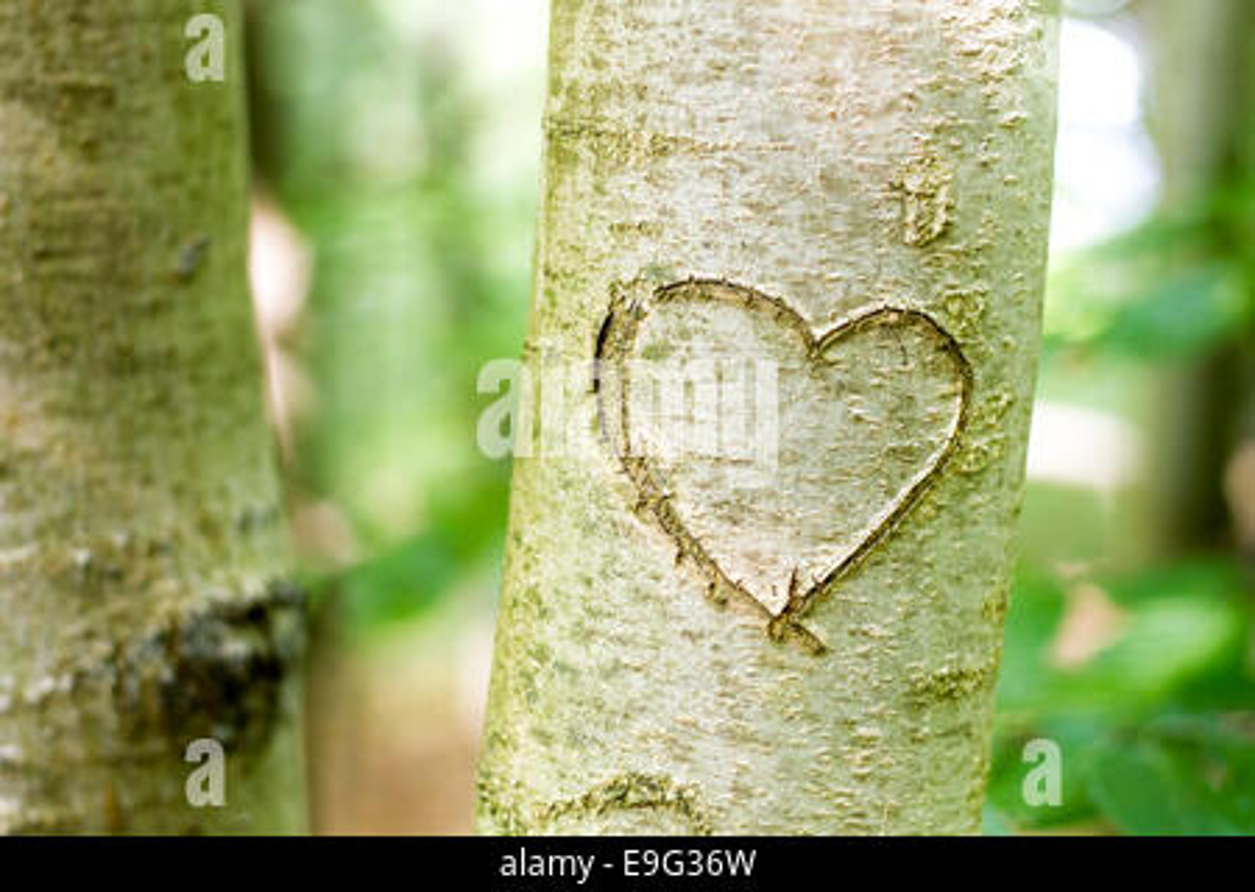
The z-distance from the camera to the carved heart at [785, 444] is 0.708 m.
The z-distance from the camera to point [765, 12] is 0.690 m.
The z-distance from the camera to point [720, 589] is 0.722 m.
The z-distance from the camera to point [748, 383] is 0.709 m.
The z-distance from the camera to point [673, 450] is 0.723 m.
